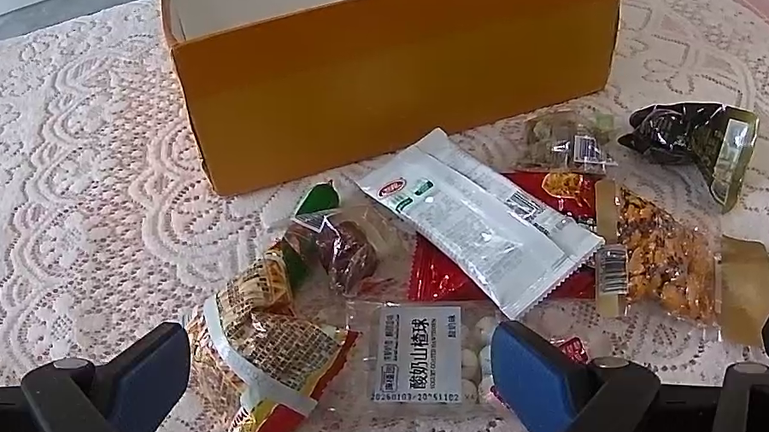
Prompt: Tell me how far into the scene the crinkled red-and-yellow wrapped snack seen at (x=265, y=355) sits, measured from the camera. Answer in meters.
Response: 0.265

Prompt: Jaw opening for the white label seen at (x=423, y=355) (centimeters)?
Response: 3.8

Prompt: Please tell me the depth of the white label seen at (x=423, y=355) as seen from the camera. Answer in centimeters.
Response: 29.0

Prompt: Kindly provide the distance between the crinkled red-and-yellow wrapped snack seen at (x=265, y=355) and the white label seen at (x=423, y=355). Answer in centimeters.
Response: 7.5

